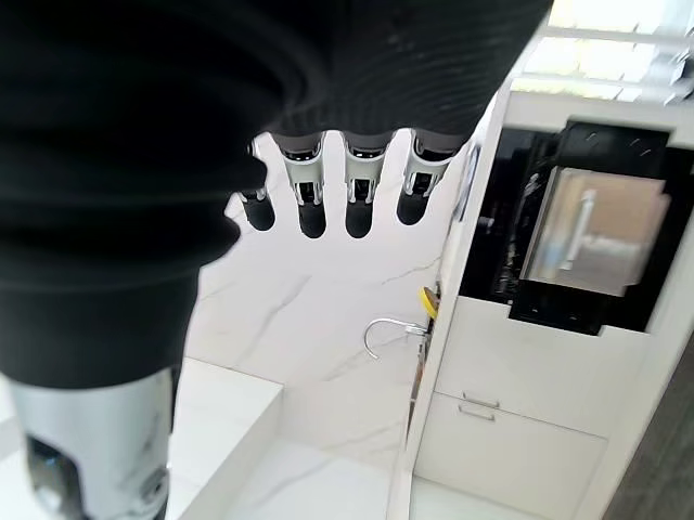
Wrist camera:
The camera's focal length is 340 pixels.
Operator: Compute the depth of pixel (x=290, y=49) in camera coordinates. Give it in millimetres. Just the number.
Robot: 60
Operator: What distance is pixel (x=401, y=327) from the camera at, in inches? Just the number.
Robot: 71.6
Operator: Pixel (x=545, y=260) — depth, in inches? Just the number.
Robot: 34.7
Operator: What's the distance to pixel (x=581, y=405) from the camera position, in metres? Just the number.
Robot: 1.178
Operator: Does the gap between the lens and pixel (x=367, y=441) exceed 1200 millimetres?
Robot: Yes
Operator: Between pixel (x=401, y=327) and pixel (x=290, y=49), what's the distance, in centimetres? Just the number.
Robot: 182.8
